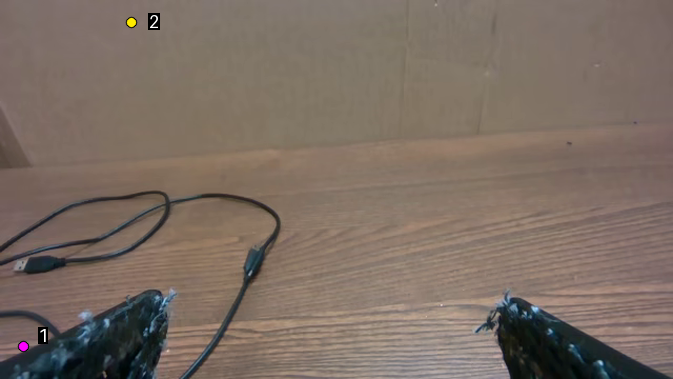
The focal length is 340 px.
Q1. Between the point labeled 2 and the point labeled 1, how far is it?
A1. About 45.3 centimeters apart.

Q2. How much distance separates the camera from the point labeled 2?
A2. I'd say 51.5 centimeters.

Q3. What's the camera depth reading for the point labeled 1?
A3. 28.4 centimeters from the camera.

